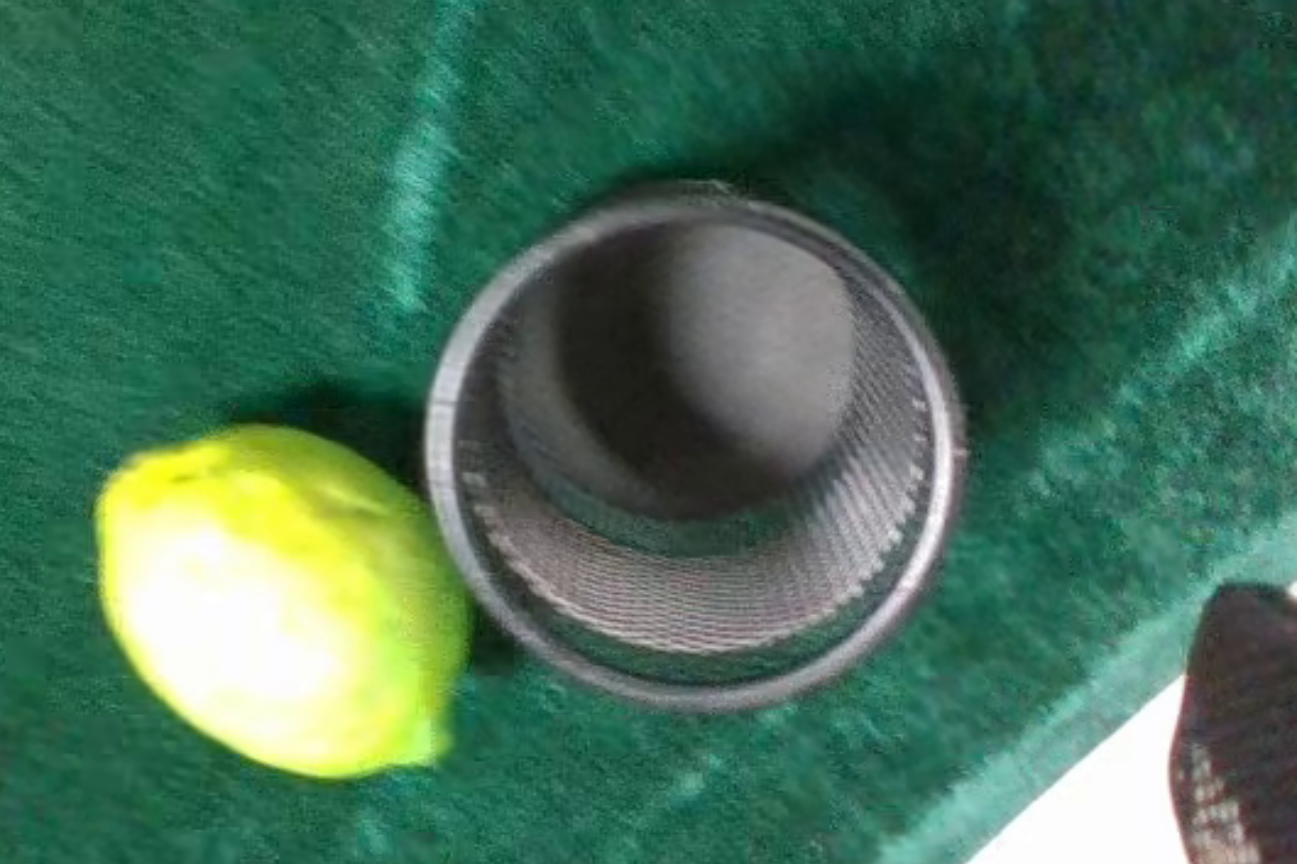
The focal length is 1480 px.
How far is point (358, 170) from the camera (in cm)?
34.3
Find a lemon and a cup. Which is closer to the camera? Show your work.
Lemon: at (282, 598), depth ≈ 30.6 cm
Cup: at (691, 446), depth ≈ 34.2 cm
Compare the depths: 30.6 < 34.2
Closer to the camera: lemon
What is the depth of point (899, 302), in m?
0.247
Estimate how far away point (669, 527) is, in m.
0.343
